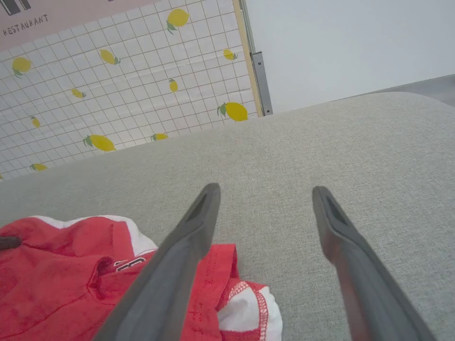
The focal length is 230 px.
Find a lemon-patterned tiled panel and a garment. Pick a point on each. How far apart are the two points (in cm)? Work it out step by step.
Lemon-patterned tiled panel: at (96, 95), depth ≈ 86.8 cm
Garment: at (73, 274), depth ≈ 17.5 cm
Offset in the image plane ≈ 58.4 cm
Depth offset = 86.8 - 17.5 = 69.3 cm
Straight-line distance = √(offset in the image plane² + depth offset²) = √(58.4² + 69.3²) = 90.6 cm
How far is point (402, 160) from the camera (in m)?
0.26
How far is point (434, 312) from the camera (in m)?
0.15
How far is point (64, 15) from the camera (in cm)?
71.7
